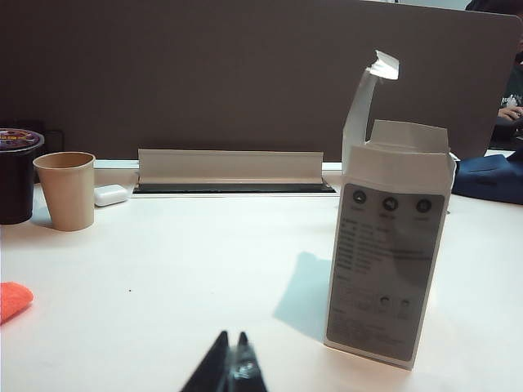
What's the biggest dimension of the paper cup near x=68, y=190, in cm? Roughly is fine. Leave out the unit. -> 11
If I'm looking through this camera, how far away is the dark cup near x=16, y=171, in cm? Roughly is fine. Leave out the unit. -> 48
